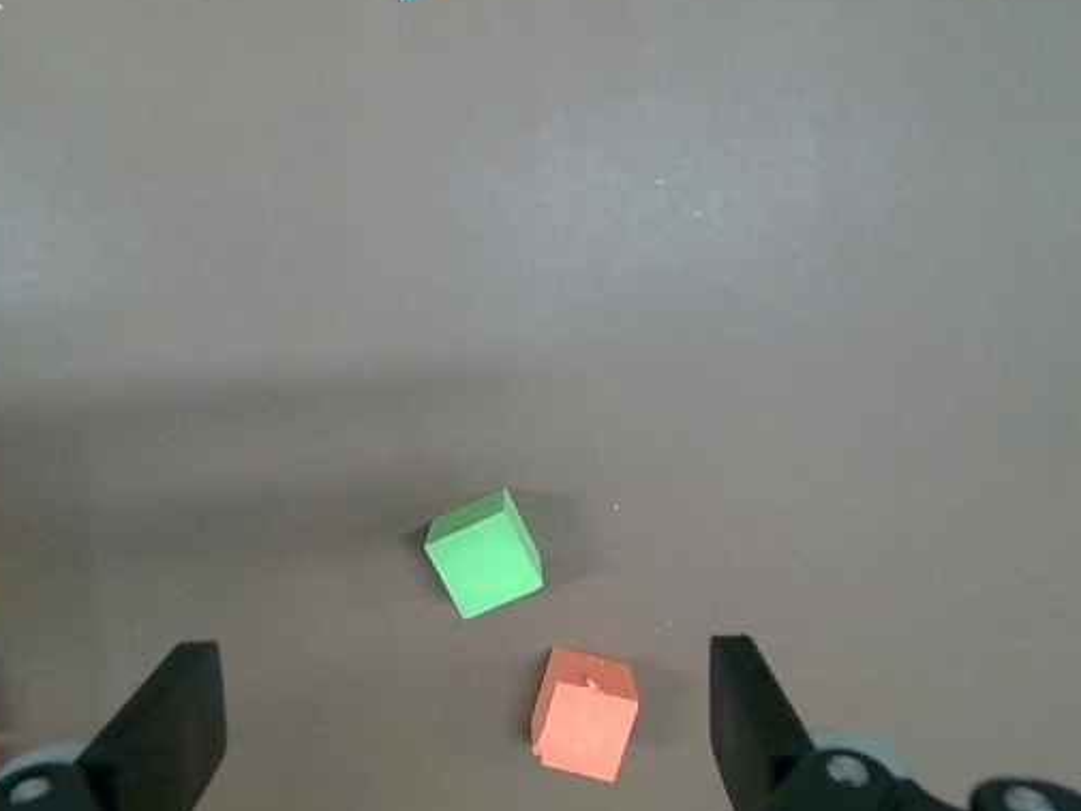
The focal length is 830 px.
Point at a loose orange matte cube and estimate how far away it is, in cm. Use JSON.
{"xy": [587, 713], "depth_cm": 56.9}
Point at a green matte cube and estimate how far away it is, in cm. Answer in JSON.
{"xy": [482, 555], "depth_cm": 55.8}
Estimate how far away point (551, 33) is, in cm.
58.6
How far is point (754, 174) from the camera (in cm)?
59.6
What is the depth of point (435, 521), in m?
0.612
